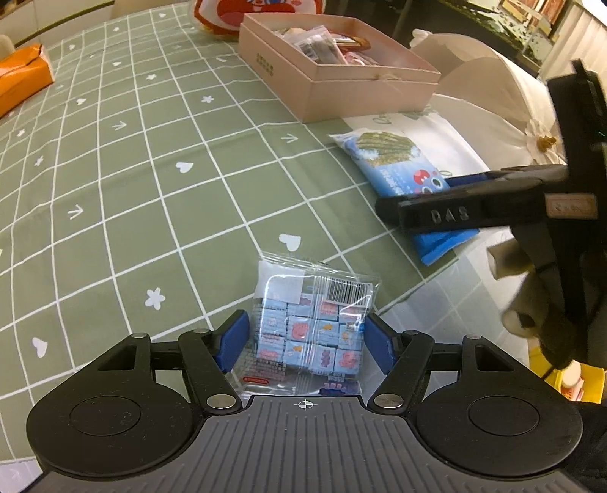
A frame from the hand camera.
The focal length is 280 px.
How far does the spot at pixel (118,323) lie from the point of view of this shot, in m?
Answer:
0.144
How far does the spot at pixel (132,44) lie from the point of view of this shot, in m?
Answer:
0.322
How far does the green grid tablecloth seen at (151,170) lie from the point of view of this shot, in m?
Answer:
0.202
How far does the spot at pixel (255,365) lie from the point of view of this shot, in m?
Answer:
0.135
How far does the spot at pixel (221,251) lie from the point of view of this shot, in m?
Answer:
0.182
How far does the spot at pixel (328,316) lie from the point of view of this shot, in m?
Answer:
0.139
